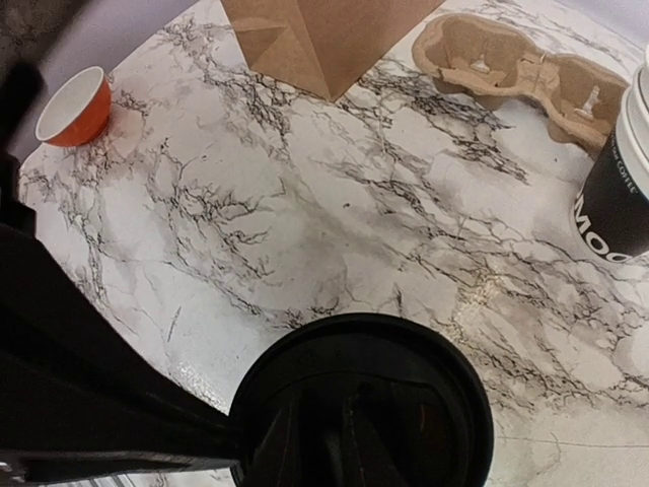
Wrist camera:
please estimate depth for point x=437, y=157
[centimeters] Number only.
25.8
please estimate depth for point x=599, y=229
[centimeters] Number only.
17.3
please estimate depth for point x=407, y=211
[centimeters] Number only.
24.6
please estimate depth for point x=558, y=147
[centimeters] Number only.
24.0
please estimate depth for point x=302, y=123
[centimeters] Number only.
29.9
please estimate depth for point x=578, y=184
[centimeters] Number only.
22.5
